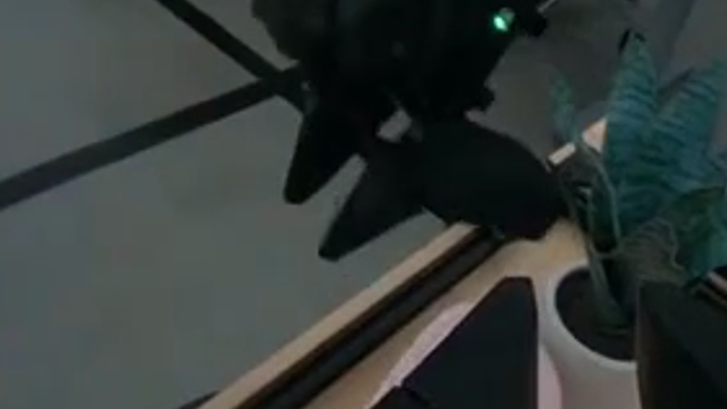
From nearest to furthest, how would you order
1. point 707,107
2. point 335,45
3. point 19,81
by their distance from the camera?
point 335,45, point 707,107, point 19,81

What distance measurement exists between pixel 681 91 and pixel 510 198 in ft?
0.64

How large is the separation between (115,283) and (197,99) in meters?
0.61

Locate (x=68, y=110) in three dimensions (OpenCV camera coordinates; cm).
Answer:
(-65.2, -21.6, 203.0)

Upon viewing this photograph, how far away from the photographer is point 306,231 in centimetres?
187.2

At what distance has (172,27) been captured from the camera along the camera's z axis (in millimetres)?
2349

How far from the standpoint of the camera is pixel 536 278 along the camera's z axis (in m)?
0.64

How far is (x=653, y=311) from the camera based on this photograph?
93 millimetres

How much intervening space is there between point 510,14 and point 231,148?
172.1 centimetres

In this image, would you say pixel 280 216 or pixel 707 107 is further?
pixel 280 216

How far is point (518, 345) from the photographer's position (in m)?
0.08

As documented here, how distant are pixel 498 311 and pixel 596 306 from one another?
44.6 centimetres

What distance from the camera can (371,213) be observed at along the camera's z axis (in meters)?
0.38

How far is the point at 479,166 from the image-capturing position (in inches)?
12.81

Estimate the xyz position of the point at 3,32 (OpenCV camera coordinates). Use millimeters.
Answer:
(-861, -423, 2210)

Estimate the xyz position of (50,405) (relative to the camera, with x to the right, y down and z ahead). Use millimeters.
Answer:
(-499, 326, 1480)

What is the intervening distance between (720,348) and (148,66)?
2228 mm

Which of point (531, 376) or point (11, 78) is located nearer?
point (531, 376)

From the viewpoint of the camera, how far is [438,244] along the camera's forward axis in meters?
0.65

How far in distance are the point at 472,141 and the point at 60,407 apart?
1.31m

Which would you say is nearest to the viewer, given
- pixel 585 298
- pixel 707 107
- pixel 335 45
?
pixel 335 45

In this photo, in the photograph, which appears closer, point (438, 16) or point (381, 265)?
point (438, 16)

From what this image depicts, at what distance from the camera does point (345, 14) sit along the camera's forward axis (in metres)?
0.32
